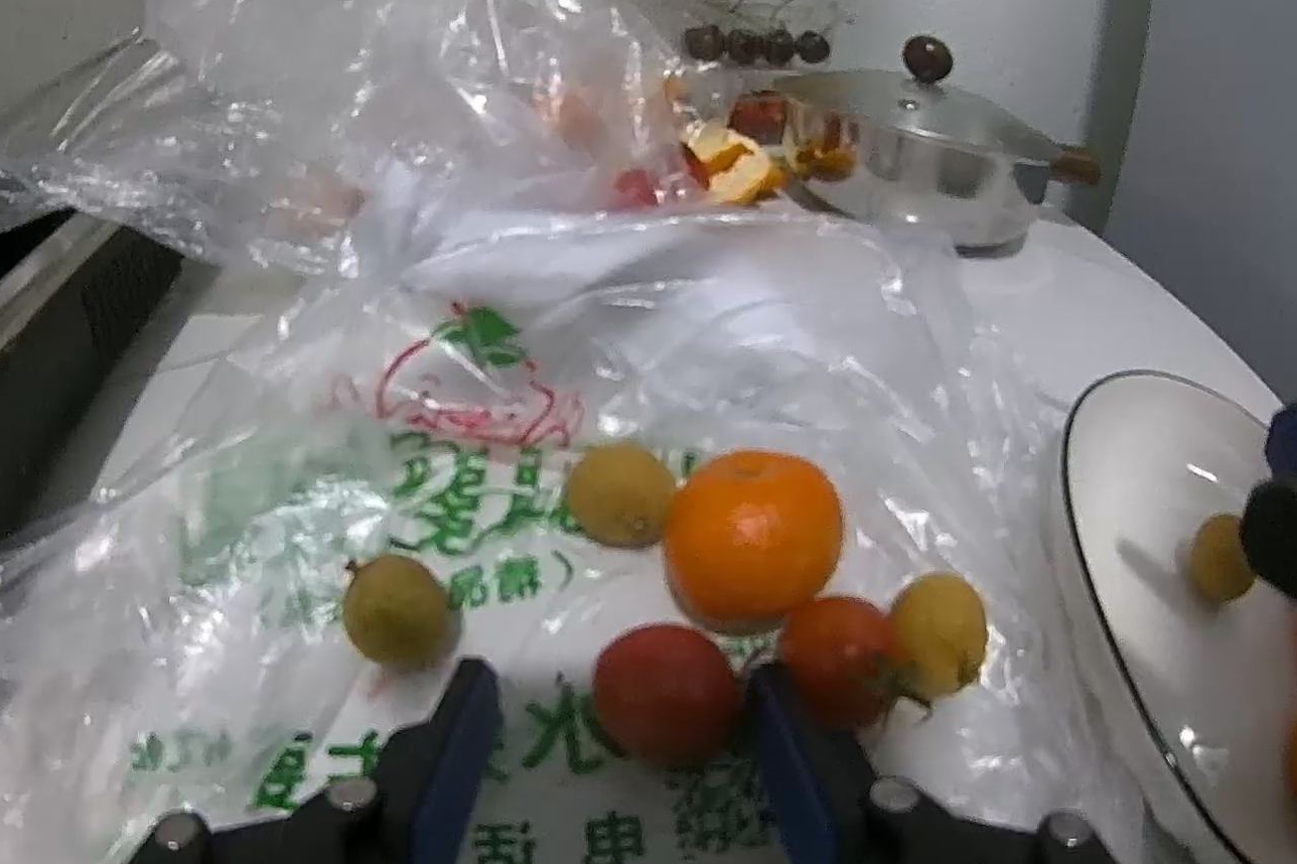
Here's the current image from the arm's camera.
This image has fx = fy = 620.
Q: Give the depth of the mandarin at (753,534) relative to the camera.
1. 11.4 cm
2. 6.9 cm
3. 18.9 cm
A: 1
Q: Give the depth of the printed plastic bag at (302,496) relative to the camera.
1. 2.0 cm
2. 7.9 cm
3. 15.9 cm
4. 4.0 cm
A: 3
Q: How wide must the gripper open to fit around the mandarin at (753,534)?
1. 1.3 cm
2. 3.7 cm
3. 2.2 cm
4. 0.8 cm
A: 2
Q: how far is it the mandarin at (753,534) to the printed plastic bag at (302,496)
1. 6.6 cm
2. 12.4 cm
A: 2
